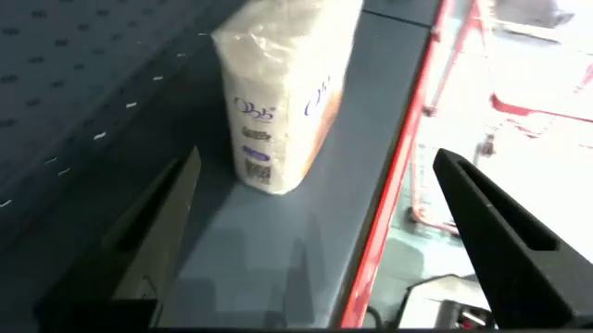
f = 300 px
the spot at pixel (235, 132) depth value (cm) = 23
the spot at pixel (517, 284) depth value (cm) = 8
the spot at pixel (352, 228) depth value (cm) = 28
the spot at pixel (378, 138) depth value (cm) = 34
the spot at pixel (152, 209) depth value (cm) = 10
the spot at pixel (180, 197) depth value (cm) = 11
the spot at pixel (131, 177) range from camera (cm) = 32
